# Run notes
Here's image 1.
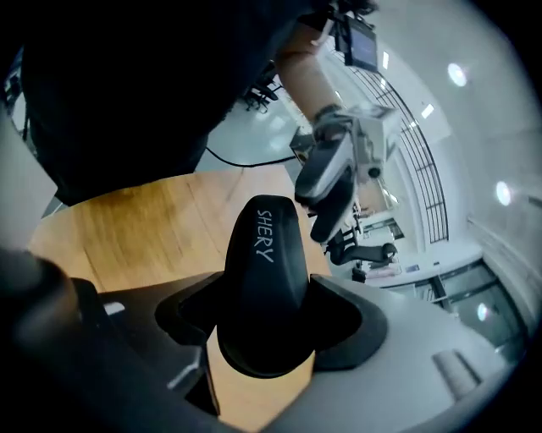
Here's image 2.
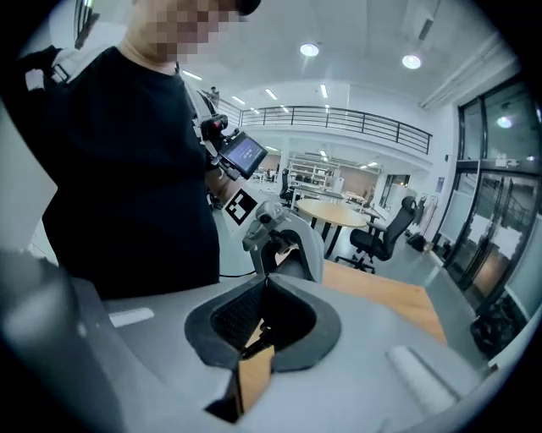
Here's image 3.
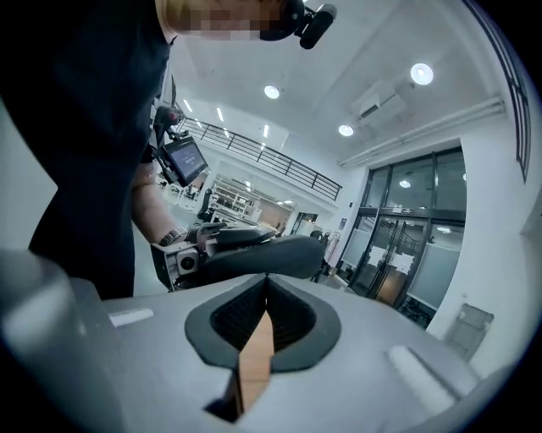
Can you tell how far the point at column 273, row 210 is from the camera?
5.344 m
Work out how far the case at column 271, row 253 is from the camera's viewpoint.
0.129 m
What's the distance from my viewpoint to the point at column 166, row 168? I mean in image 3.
0.187 m
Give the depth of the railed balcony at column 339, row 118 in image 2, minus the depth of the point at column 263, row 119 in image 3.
-0.914 m
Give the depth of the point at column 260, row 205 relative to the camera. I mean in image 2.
0.201 m
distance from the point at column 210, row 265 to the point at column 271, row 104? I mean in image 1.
4.259 m
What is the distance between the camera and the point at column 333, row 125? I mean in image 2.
3.335 m
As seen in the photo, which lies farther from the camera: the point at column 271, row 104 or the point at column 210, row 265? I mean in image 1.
The point at column 271, row 104
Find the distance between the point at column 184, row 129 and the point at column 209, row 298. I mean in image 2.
0.248 m
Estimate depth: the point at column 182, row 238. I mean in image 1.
0.226 m
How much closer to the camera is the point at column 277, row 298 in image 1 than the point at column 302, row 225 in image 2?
0.094 m
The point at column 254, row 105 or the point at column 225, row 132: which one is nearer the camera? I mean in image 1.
The point at column 225, row 132
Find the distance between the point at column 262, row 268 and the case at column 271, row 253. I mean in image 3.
0.018 m
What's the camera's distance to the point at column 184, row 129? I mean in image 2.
0.174 m
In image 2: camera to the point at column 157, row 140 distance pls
0.137 m
